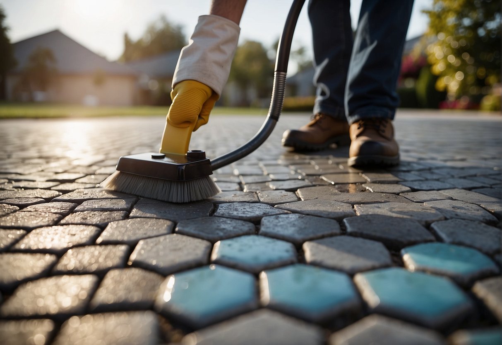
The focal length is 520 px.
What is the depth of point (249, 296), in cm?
68.0
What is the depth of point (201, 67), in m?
1.069
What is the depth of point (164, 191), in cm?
105.3
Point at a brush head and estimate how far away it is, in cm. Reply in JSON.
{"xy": [164, 177], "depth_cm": 103.9}
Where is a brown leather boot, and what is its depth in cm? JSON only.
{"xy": [318, 134], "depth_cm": 178.5}
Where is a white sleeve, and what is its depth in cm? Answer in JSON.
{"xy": [208, 52], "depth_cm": 107.1}
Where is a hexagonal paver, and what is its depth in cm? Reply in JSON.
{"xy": [414, 297], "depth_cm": 67.4}
